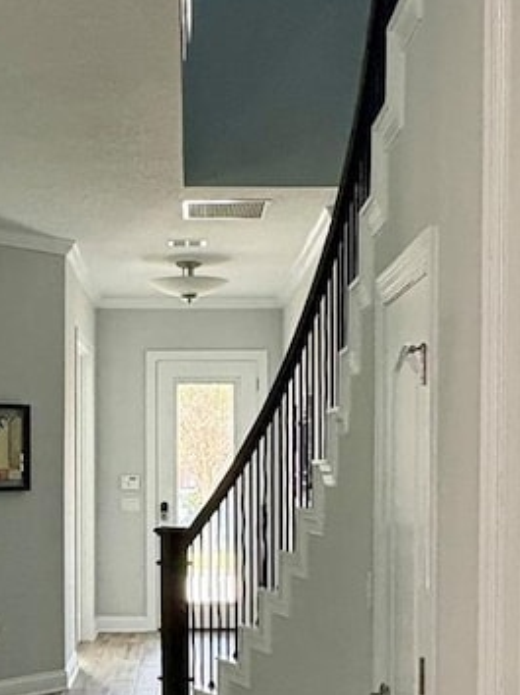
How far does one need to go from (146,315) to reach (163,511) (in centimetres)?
174

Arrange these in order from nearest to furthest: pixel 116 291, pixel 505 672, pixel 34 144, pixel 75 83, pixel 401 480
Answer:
pixel 505 672 → pixel 401 480 → pixel 75 83 → pixel 34 144 → pixel 116 291

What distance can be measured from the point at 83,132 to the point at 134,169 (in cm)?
70

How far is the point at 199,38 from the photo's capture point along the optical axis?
616 cm

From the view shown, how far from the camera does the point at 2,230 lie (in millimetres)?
7530

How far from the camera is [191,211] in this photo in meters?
7.03

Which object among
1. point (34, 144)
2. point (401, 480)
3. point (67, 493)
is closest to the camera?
point (401, 480)

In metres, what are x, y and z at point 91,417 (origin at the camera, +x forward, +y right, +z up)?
(10.24, -1.44, -0.59)

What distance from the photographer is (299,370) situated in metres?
5.23

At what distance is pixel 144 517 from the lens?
34.7 feet

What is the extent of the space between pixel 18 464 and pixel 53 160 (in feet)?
7.76

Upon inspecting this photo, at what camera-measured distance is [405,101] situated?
326cm

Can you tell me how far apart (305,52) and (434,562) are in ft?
12.9

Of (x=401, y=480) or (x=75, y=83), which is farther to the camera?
(x=75, y=83)

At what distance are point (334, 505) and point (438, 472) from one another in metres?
1.74

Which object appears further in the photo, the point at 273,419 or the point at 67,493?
the point at 67,493

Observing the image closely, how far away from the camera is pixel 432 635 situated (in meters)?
2.68

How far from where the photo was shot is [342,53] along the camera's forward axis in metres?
6.14

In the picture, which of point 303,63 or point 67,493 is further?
point 67,493

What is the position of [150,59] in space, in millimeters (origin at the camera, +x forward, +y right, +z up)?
(4495, -399, 1018)

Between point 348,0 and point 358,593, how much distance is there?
10.4 feet

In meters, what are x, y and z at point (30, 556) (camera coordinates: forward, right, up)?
(7.57, -1.47, -1.33)

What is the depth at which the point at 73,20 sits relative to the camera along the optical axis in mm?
4113
